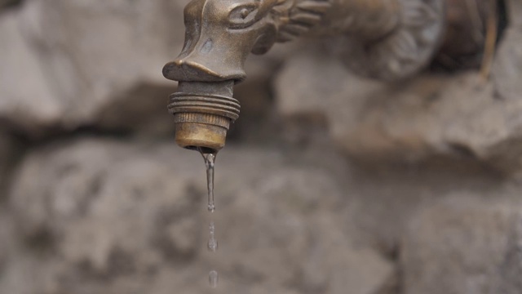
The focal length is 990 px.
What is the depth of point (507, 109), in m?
0.458
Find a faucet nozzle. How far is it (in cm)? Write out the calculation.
Pixel: (203, 113)
Endpoints: (189, 148), (218, 82)
Size in the image = sqrt((218 - 189)^2 + (148 - 82)^2) = 72 px
Real size ≈ 2.7 cm
Distance from the camera = focal length * real size / size in the image = 990 * 2.7 / 72 = 37.1 cm
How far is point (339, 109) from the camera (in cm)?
53.8
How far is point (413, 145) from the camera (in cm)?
50.3
